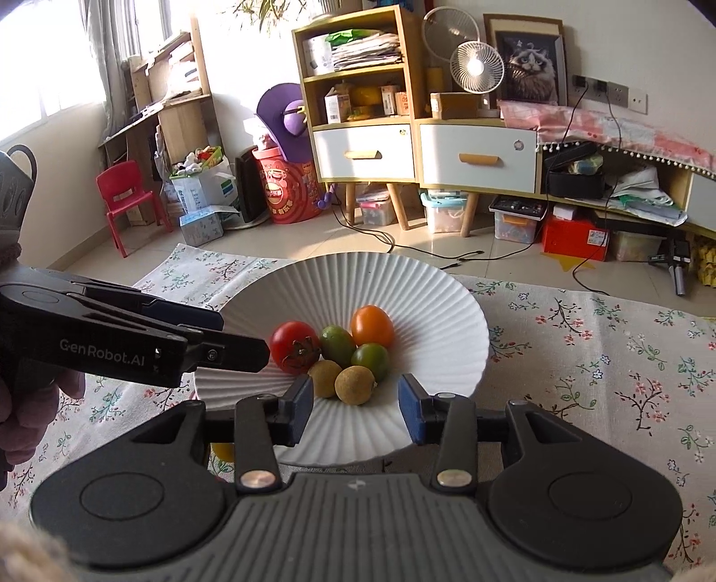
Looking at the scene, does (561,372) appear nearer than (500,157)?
Yes

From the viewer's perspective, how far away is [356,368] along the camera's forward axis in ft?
0.67

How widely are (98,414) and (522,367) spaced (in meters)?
0.37

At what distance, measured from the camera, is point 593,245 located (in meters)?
0.83

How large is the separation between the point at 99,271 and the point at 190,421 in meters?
1.90

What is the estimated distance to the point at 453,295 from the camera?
0.25 m

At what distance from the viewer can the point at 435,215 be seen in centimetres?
109.0

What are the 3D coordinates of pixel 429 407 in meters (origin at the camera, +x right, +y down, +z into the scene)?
(0.022, 0.031, 0.095)

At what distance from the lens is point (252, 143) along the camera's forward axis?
1.50m

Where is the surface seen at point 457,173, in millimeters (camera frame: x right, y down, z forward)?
(309, -398, 924)

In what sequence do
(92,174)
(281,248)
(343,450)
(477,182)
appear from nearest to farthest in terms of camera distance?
(343,450) → (477,182) → (281,248) → (92,174)

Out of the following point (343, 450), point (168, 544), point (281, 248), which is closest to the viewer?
point (168, 544)

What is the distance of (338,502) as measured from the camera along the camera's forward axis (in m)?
0.05

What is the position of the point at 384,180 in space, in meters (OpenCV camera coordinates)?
(0.096, -0.413, 1.054)

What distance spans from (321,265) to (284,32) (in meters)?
1.23

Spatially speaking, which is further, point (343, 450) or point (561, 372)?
point (561, 372)

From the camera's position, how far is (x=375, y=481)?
2.22 inches

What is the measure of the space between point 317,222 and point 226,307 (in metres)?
1.11

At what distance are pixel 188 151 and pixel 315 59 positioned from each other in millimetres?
961

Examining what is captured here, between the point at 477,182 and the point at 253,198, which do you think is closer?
the point at 477,182

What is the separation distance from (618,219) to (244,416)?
1089 mm

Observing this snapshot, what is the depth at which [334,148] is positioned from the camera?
1048 millimetres

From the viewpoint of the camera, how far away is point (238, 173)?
1232 millimetres
